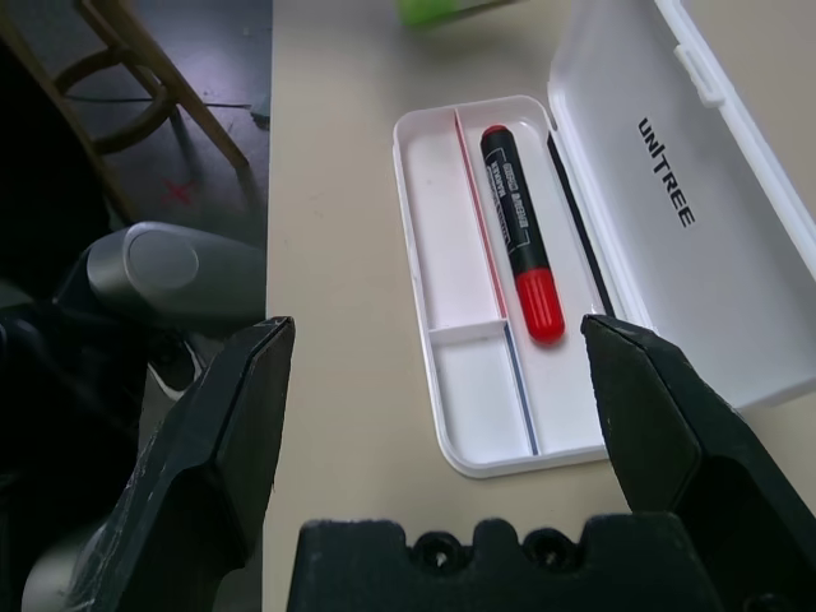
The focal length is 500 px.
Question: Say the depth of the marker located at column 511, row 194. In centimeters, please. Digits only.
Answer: 24.8

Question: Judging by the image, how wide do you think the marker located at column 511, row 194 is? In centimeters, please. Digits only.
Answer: 1.6

